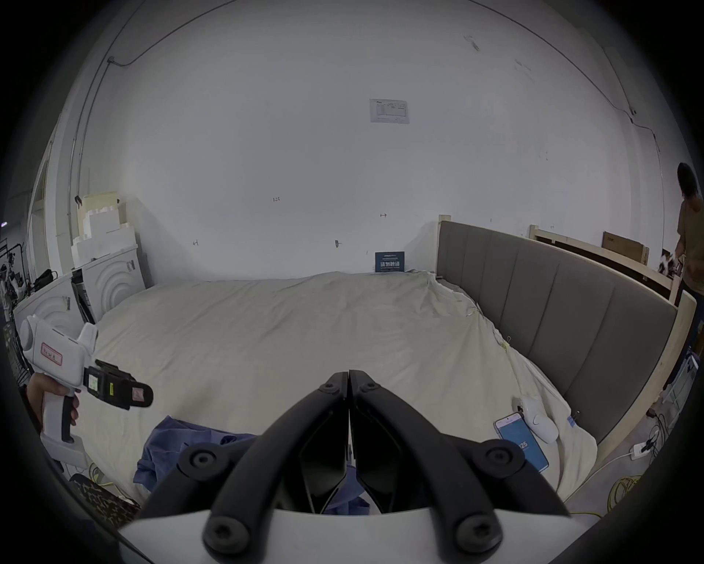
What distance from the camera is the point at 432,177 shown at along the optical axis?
1.065 m

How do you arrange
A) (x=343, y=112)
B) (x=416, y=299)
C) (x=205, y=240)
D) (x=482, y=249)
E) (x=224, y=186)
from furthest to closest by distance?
(x=205, y=240), (x=224, y=186), (x=343, y=112), (x=416, y=299), (x=482, y=249)

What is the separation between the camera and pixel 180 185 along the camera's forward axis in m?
1.004

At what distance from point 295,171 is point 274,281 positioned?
634 millimetres

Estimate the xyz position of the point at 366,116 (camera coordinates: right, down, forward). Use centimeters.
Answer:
(7.7, -94.1, 93.5)

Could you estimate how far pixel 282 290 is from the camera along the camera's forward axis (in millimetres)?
995

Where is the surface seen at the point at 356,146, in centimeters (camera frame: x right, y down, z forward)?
(2.3, -75.5, 100.2)

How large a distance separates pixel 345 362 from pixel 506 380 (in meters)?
0.411

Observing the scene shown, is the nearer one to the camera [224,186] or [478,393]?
[478,393]

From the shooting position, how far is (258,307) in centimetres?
80.9

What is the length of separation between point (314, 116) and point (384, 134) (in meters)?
0.414

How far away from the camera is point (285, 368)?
49.1 cm

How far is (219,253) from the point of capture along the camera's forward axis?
118.3cm

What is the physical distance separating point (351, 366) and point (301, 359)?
0.135 meters

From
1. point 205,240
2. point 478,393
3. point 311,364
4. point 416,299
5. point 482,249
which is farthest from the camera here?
point 205,240

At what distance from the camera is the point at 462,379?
0.407m

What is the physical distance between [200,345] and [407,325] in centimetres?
68.6

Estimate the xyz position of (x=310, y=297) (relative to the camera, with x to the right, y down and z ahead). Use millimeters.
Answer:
(-186, 64, 899)

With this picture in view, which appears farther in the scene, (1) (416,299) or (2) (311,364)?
(1) (416,299)

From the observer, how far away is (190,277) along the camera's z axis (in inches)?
48.41

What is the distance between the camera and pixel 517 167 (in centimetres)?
100.8

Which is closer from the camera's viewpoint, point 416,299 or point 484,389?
point 484,389

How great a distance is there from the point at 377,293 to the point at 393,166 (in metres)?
0.727
